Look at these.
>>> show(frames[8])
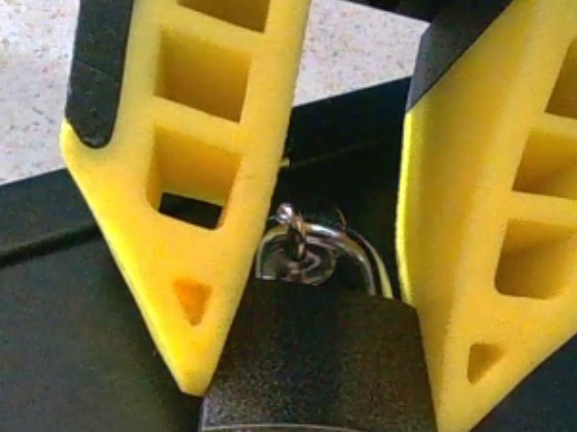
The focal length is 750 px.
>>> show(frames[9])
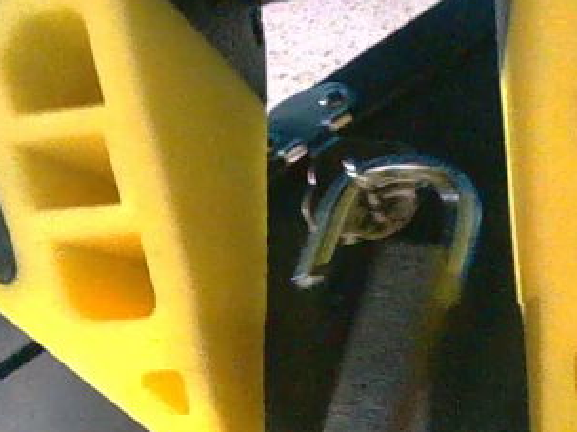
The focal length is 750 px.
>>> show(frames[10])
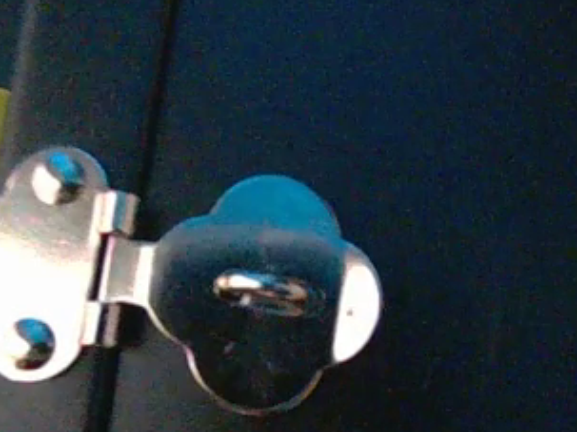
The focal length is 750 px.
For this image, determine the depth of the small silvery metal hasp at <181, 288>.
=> 0.068 meters.
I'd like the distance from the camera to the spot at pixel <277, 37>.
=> 0.081 meters.
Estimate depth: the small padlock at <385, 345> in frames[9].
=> 0.110 meters.
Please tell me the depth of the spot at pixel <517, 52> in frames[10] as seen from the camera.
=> 0.079 meters.
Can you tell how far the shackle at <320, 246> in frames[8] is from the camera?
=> 0.134 meters.
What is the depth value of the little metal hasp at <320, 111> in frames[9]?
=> 0.150 meters.
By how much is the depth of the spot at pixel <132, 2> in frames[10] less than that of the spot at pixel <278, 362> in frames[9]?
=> 0.039 meters.
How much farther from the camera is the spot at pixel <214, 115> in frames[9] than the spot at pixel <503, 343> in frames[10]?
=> 0.027 meters.
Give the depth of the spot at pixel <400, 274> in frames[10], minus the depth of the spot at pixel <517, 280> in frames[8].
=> -0.030 meters.
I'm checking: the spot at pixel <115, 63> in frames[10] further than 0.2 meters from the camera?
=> No.
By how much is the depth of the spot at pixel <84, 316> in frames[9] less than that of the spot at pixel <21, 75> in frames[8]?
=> 0.309 meters.
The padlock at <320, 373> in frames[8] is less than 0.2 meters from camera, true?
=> Yes.
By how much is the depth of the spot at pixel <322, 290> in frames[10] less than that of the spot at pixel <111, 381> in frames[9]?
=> 0.021 meters.
